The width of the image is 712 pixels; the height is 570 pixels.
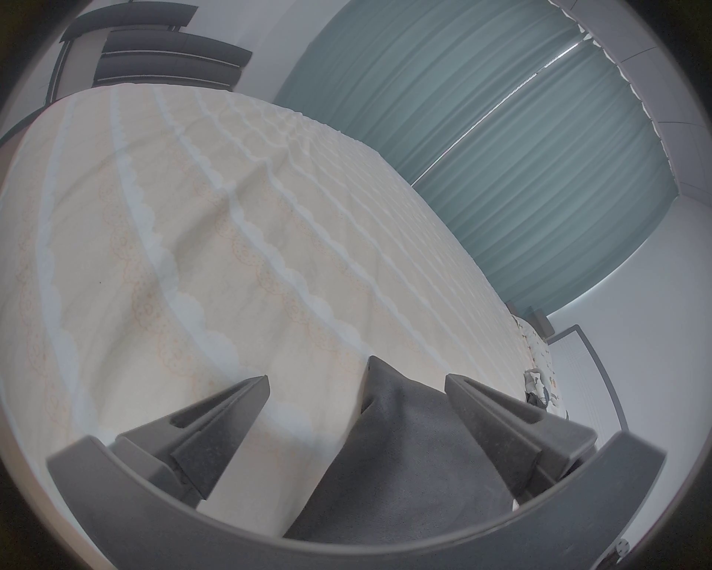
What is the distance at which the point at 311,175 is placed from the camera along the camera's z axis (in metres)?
0.264

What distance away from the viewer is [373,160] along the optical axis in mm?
778

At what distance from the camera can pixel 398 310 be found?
8.60 inches

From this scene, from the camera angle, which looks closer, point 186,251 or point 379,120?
point 186,251

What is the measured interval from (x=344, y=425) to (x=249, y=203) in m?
0.190

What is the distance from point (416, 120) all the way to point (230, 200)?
1.618m

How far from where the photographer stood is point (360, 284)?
196mm

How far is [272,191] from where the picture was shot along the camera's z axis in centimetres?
18.2

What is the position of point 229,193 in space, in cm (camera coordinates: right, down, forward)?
(-11.0, -8.0, 14.0)

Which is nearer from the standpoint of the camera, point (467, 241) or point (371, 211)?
point (371, 211)

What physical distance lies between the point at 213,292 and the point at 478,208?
165.0 centimetres

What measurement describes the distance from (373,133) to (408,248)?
147.2cm

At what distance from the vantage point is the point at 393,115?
1163 millimetres

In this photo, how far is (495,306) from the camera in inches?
31.14

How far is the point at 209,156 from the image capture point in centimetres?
14.4

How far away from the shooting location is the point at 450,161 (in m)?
1.183

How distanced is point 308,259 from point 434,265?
32.9 centimetres

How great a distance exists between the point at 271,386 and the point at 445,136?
5.509 ft

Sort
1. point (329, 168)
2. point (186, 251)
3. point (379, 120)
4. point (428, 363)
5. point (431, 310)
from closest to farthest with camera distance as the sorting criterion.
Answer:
point (186, 251)
point (428, 363)
point (431, 310)
point (329, 168)
point (379, 120)

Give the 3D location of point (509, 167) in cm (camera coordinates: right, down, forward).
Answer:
(111.4, -84.6, 101.8)

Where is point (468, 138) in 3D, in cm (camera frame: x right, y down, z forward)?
(81.6, -105.4, 104.4)

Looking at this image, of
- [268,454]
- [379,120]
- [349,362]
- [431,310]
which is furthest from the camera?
[379,120]

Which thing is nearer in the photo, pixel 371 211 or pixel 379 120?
pixel 371 211
